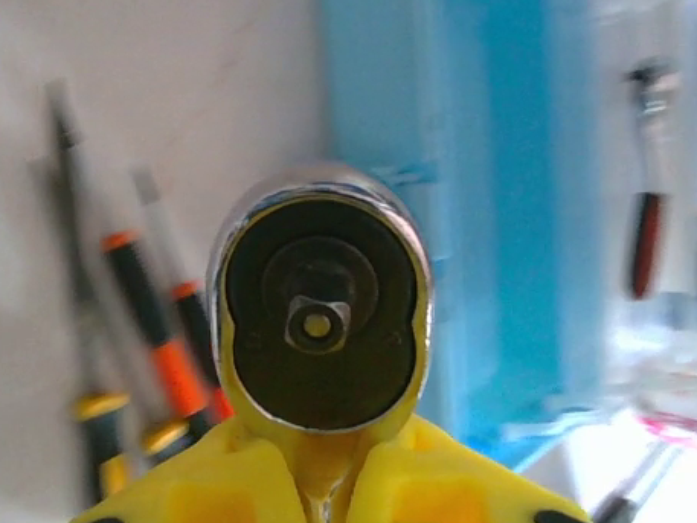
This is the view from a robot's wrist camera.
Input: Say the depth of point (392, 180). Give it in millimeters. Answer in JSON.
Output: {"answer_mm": 259}
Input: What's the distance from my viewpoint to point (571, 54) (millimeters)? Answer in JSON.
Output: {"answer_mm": 329}
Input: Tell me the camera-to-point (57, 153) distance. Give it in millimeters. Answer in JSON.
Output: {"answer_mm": 205}
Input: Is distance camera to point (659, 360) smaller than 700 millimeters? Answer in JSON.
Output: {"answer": true}
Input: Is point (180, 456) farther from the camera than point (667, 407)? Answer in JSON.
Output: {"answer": false}
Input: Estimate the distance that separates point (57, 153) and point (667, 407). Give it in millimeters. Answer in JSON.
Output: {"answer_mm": 586}
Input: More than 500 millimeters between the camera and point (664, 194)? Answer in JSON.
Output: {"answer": false}
